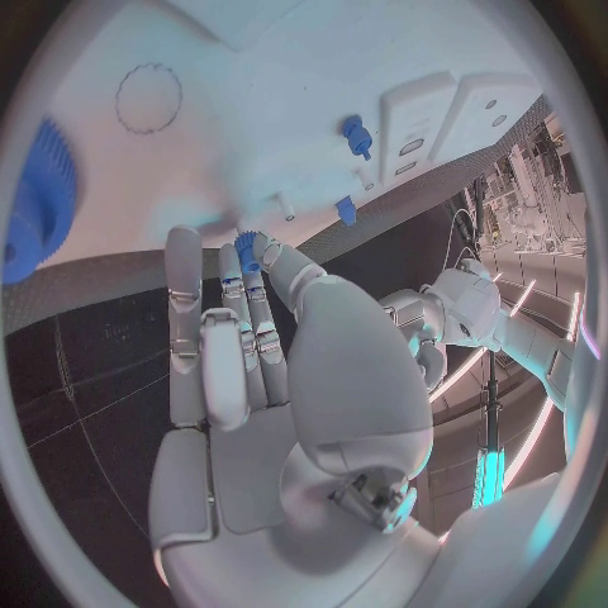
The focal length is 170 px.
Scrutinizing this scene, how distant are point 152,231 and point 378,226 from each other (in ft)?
1.628

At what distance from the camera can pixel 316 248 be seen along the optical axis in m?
0.385

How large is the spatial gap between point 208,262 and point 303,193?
0.126 metres

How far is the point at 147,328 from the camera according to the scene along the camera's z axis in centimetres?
47.7

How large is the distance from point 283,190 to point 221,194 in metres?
0.051

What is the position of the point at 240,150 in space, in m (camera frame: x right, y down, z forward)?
(-0.030, -0.063, 0.072)

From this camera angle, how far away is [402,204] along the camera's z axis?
1.013 ft

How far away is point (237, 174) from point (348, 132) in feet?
0.232

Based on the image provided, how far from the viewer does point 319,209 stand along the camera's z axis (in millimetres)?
190

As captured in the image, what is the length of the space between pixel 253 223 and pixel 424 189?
1.106 ft

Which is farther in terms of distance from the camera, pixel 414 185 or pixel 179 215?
pixel 414 185

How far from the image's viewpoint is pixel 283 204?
129mm

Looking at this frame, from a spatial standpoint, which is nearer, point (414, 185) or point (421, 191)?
point (414, 185)

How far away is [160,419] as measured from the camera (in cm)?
43.2

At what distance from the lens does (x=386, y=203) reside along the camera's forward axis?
0.268 metres

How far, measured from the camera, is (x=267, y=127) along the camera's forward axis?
0.217ft

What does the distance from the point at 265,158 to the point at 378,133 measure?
0.084 metres

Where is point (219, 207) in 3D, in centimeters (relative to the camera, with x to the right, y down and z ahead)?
(-5.5, -5.4, 10.6)

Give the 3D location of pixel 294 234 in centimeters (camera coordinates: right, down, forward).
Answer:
(-0.4, -7.8, 23.6)

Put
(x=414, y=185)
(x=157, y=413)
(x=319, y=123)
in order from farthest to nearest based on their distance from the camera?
(x=157, y=413) → (x=414, y=185) → (x=319, y=123)

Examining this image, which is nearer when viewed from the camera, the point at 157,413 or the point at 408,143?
the point at 408,143

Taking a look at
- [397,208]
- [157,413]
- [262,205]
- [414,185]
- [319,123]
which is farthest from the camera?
[157,413]

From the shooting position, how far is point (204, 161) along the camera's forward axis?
6.6 centimetres
